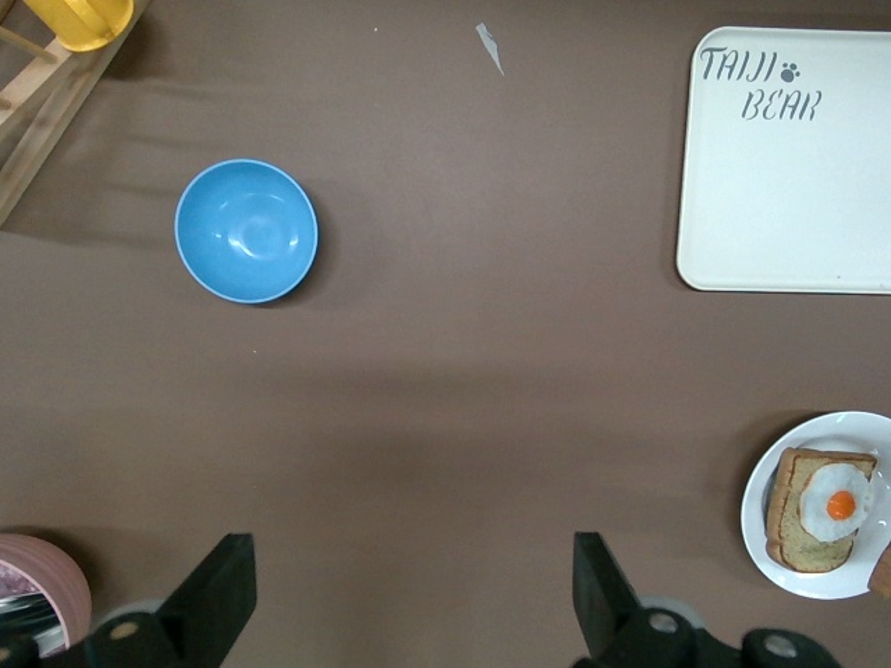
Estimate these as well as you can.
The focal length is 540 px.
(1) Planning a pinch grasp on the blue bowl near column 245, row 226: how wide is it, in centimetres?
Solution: 13.2
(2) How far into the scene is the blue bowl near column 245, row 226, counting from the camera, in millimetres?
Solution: 544
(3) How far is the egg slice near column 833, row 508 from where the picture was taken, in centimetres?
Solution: 58.1
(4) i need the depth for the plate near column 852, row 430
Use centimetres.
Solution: 58.8
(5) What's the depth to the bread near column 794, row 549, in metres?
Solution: 0.589
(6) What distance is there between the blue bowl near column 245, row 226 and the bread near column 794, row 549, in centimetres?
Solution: 68.2
